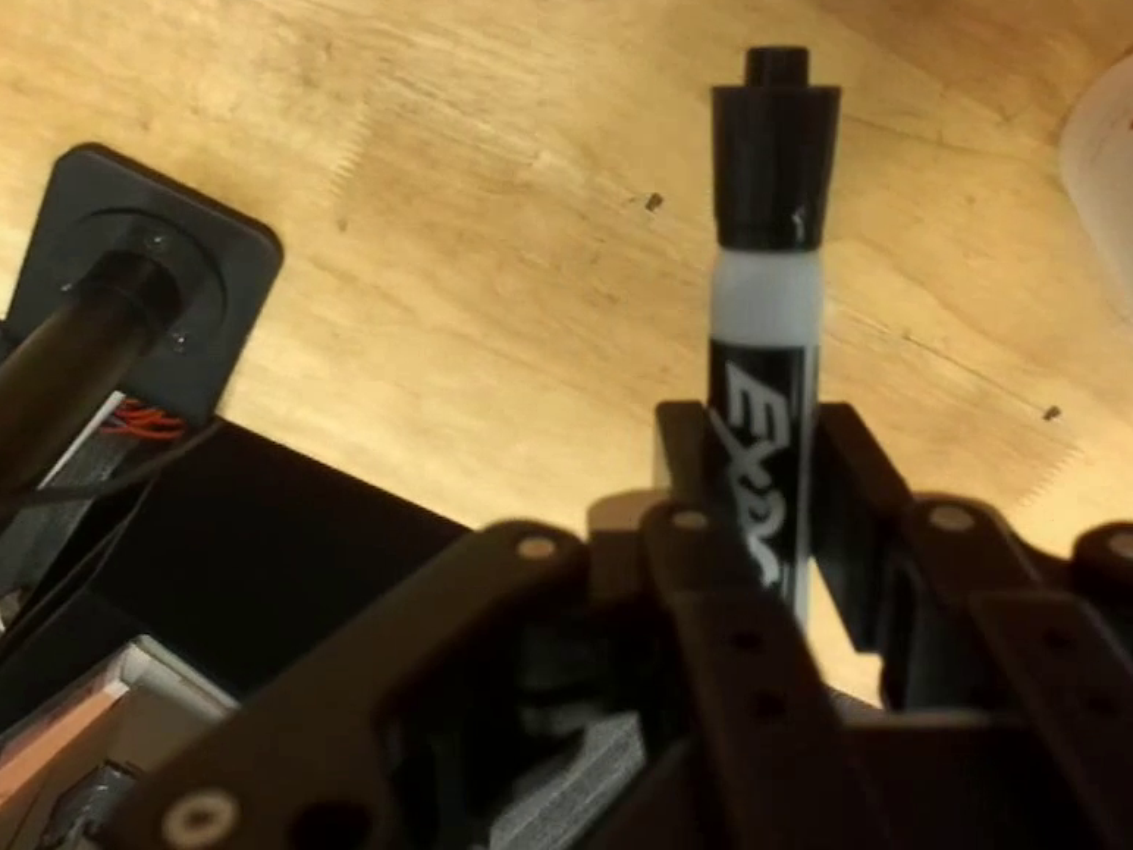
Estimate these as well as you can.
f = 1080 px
The width of the glossy black cap is 0.02 meters.
The true length of the glossy black cap, not its pixel size, is 0.03 meters.
